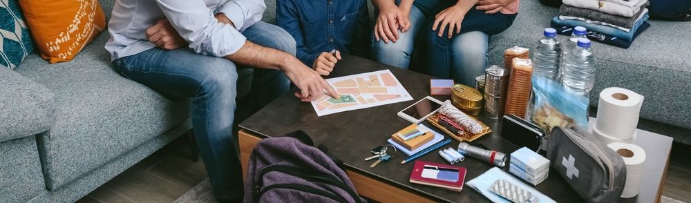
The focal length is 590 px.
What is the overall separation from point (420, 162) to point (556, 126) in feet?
0.98

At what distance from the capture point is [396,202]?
1.29 meters

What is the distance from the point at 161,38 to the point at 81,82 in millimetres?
266

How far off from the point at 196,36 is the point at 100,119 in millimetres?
342

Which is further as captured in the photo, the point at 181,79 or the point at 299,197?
the point at 181,79

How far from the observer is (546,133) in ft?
4.64

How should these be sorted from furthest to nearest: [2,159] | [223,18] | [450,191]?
[223,18] > [2,159] > [450,191]

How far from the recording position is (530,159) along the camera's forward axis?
1240 mm

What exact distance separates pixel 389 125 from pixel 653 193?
0.60 m

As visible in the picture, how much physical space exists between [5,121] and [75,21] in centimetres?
61

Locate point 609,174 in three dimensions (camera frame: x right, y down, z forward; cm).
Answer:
(49, 14, 110)

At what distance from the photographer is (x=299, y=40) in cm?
207

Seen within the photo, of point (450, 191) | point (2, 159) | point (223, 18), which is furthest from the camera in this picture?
point (223, 18)

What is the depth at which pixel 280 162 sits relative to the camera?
4.43 ft

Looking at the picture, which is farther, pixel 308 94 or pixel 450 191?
pixel 308 94

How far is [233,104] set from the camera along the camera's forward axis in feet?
5.64

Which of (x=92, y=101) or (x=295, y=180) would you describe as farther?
(x=92, y=101)

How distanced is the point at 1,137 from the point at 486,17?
4.83 feet

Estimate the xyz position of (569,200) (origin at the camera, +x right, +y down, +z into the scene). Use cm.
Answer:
(45, 20, 119)

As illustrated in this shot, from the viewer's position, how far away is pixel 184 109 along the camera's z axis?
6.10 ft

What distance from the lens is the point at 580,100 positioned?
137cm

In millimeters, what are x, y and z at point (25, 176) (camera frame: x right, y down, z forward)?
(-822, 192, 1518)

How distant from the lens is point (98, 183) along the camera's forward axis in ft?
5.67
